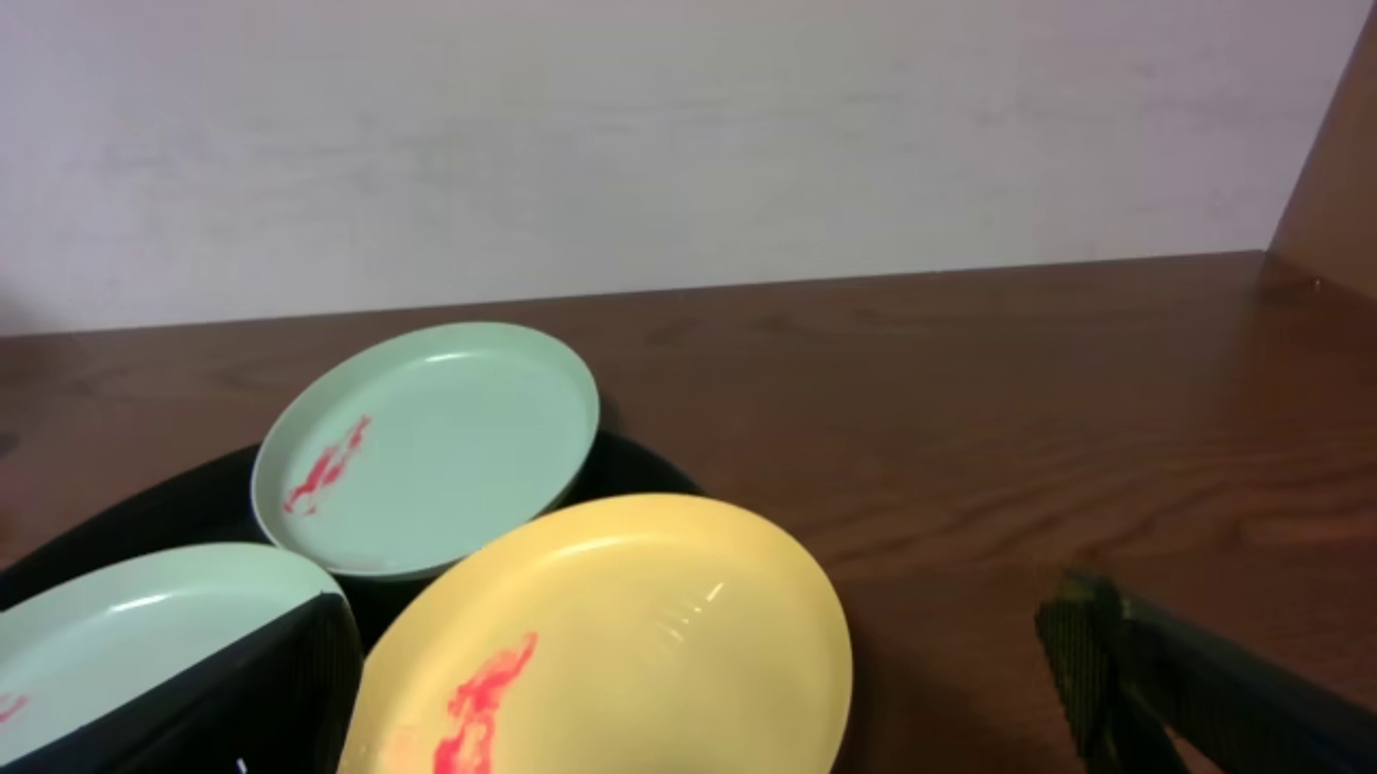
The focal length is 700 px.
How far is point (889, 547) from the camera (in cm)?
33.2
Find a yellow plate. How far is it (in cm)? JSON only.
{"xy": [627, 626], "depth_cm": 28.3}
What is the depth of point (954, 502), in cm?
35.6
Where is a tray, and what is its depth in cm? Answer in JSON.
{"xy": [136, 517], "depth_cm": 35.7}
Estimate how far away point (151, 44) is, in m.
0.50
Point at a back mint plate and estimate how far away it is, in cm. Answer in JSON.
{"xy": [433, 439], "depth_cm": 39.4}
